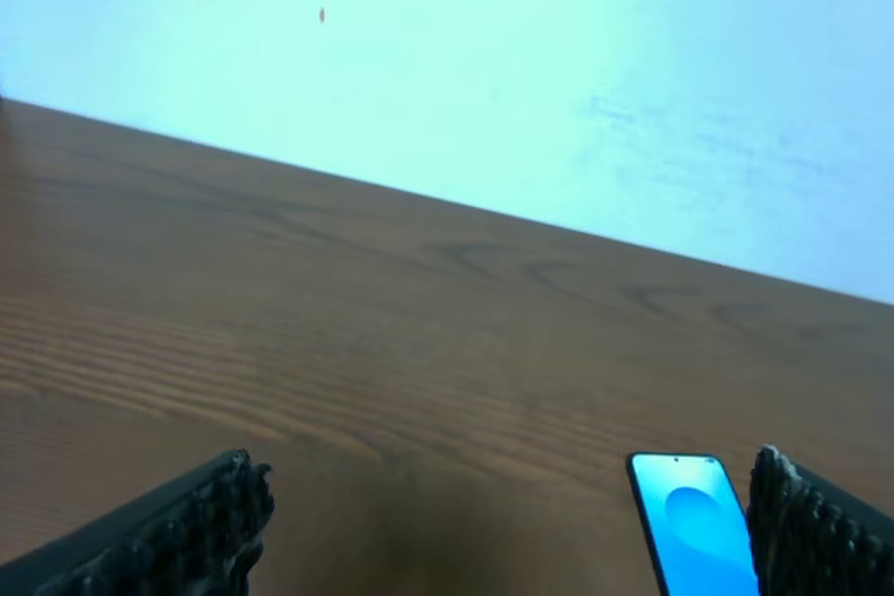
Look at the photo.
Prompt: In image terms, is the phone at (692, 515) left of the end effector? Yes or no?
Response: no

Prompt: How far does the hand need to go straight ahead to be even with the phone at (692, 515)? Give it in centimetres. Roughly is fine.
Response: 19

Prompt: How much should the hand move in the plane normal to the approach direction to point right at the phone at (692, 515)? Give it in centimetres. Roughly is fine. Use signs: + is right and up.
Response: [12, -22]

